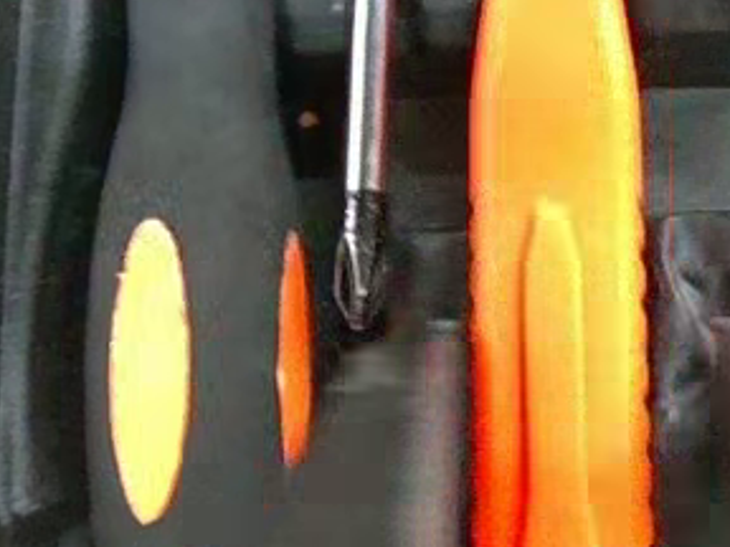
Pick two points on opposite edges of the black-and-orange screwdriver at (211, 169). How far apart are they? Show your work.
Physical span ≈ 1.9 cm
Edges: (107, 169), (290, 169)
Span in pixels = 290 − 107 = 183 px
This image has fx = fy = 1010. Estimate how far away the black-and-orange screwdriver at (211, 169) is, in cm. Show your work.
Distance = focal length × physical span ÷ span in pixels = 1010 × 1.9 ÷ 183 = 10.5 cm
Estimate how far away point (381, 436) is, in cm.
8.1
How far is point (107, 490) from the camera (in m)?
0.10
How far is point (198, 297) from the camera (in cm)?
9.9
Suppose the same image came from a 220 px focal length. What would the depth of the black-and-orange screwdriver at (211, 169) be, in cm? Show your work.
Distance = focal length × physical span ÷ span in pixels = 220 × 1.9 ÷ 183 = 2.3 cm
